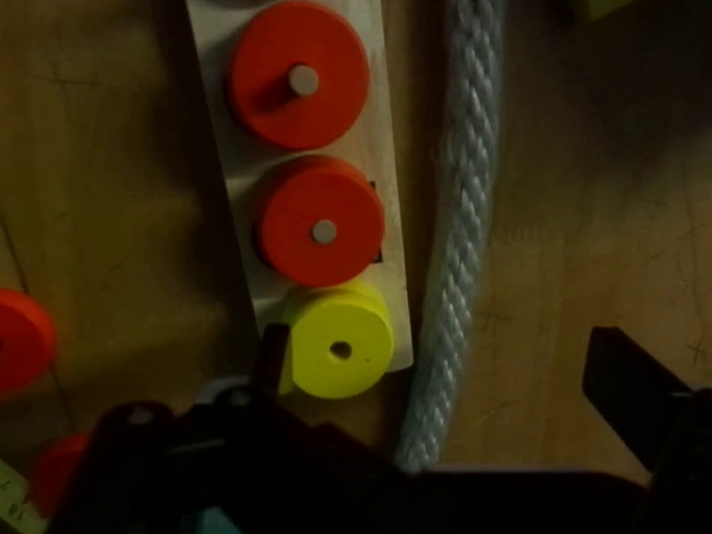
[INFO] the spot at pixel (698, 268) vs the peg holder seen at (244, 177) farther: The spot at pixel (698, 268)
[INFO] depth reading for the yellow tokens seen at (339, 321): 172mm
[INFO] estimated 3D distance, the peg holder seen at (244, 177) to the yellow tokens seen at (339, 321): 53mm
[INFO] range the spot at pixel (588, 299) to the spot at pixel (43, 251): 201mm
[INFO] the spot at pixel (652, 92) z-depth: 194mm
